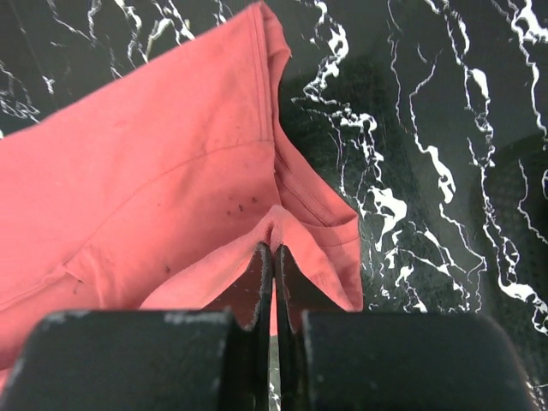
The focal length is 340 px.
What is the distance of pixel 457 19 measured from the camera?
11.00 inches

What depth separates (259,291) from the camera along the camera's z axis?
9.3cm

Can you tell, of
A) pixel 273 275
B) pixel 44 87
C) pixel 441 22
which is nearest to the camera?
pixel 273 275

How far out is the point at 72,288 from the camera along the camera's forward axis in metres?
0.32

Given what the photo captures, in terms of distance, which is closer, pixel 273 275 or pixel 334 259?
pixel 273 275

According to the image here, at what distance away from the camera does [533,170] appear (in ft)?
0.95

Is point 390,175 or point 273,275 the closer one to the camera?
point 273,275

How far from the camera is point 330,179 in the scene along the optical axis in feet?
0.98

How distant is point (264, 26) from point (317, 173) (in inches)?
5.13

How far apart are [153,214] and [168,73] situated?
0.12m

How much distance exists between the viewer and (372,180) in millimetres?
298

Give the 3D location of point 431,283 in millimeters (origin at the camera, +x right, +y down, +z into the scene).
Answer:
(140, 68, 304)

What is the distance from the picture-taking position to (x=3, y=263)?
0.32 m

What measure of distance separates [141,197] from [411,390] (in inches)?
11.96

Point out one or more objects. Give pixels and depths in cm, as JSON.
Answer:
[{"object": "red cloth", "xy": [171, 171], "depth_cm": 29.7}]

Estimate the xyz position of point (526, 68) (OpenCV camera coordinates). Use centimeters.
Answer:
(21.0, -11.9, 28.0)

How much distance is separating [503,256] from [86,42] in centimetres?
42.2

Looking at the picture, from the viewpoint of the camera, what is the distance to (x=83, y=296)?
0.32 metres
